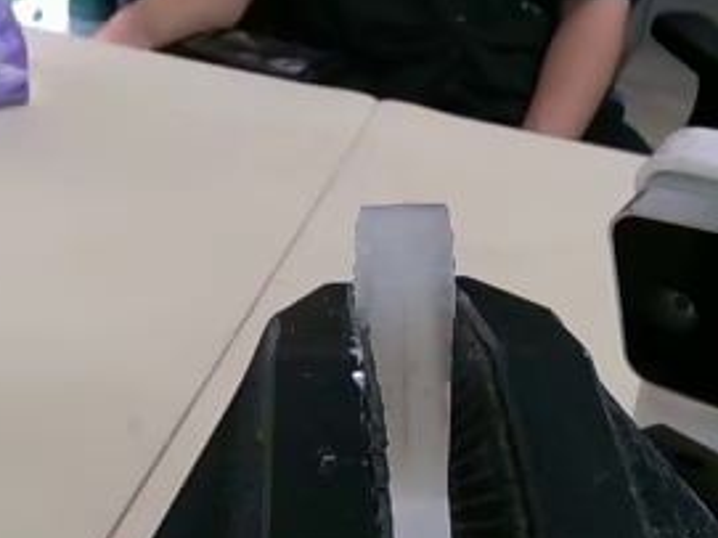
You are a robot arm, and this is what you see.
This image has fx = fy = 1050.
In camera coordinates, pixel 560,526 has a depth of 6cm.
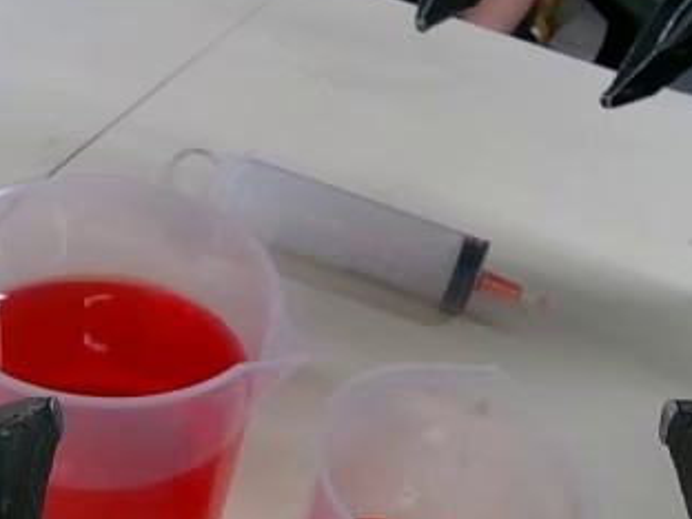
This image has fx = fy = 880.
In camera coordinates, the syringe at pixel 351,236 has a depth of 41cm.
